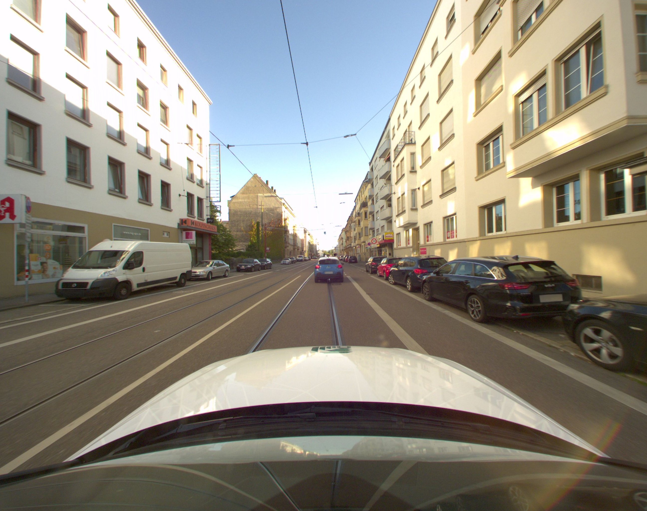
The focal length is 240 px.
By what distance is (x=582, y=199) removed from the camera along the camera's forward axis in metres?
7.21

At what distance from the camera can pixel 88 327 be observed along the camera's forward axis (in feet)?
18.1

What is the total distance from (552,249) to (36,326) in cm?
1480

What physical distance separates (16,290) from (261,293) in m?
9.56

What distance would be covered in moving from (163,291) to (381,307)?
10.6 m

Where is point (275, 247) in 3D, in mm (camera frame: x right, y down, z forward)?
(-13934, -1808, 64695)

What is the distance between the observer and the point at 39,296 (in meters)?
9.94

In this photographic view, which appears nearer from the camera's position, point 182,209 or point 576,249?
point 576,249

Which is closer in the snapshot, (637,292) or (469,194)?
(637,292)

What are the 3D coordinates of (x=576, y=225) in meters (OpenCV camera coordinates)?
(7.54, -0.85, 7.34)

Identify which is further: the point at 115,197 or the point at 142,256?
the point at 115,197

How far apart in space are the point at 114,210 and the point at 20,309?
7.80 m

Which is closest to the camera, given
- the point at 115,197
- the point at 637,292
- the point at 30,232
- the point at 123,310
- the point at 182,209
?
the point at 637,292

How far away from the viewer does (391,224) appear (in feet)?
105

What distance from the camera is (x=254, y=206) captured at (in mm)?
65022

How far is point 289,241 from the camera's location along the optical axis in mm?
76422

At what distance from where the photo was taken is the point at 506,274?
498cm

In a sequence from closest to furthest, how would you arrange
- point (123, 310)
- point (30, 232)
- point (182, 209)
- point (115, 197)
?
point (123, 310) < point (30, 232) < point (115, 197) < point (182, 209)

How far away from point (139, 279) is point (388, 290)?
10845mm

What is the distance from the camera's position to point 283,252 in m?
64.6

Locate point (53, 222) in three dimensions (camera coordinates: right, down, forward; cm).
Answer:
(-1230, -141, 1086)

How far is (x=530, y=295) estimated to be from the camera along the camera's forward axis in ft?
15.2

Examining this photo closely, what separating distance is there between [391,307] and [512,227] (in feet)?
22.9
